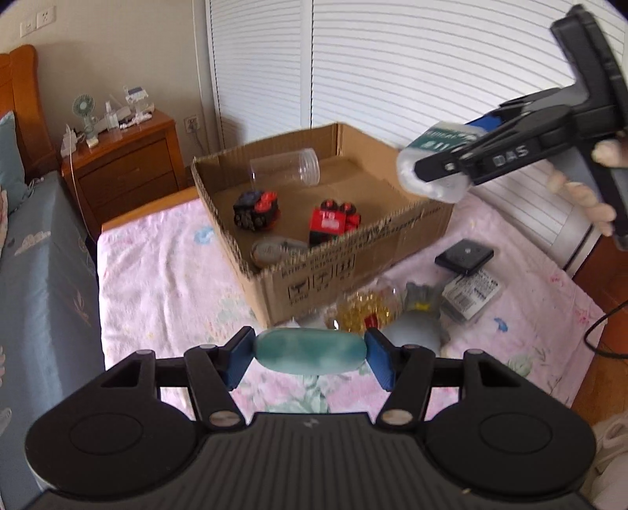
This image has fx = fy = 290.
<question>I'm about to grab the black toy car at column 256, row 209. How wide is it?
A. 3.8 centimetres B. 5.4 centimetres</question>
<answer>B.</answer>
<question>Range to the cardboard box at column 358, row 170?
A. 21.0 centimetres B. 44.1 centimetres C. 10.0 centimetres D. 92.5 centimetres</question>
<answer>B.</answer>
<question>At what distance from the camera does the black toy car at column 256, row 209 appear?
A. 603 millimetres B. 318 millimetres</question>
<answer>B.</answer>
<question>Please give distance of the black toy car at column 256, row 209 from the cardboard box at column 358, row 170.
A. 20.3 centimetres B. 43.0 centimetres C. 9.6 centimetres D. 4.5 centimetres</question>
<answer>A.</answer>
